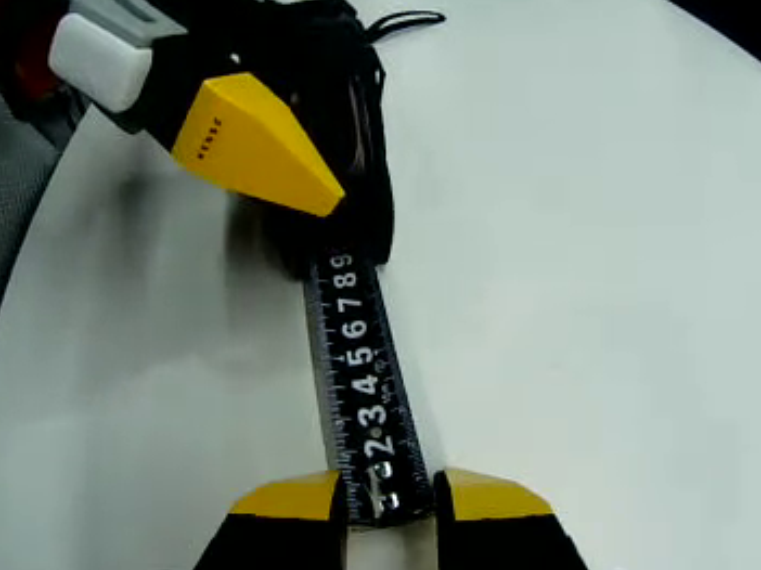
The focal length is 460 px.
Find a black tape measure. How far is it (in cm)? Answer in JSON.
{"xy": [376, 451], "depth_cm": 11.6}
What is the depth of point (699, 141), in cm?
21.8
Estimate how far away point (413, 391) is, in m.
0.143
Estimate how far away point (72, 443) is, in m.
0.133
